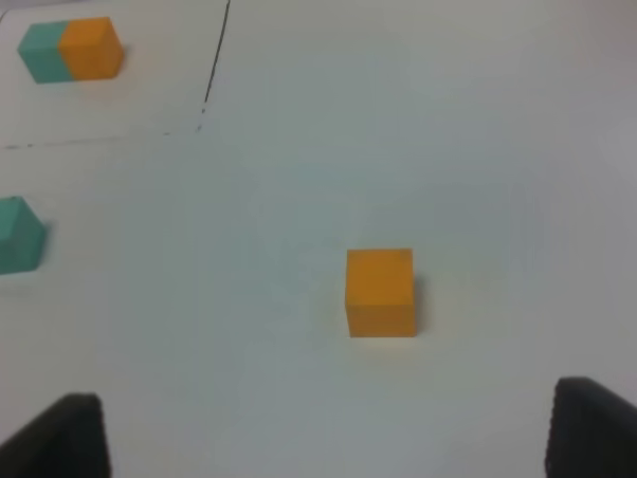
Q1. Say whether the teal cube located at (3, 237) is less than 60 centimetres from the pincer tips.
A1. Yes

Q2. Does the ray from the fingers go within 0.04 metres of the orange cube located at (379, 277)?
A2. No

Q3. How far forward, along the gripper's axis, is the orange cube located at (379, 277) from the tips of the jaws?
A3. 25.1 centimetres

